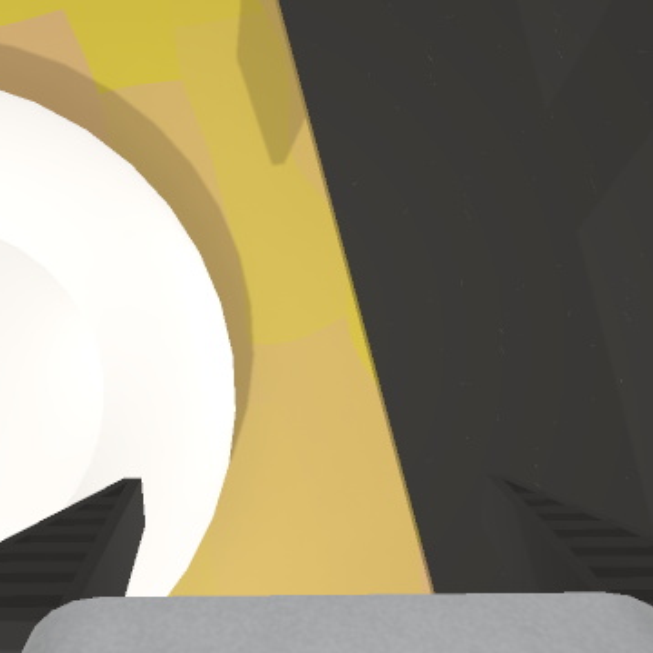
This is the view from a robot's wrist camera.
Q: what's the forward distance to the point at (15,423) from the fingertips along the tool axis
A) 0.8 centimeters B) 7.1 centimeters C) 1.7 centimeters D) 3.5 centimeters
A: B
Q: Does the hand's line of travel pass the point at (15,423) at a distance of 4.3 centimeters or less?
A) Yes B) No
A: B
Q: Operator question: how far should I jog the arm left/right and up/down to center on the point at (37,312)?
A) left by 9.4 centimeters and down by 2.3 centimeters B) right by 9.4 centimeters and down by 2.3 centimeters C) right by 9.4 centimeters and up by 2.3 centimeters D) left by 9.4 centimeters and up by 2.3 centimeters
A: D
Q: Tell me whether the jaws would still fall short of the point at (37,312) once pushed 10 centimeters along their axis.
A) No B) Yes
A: A
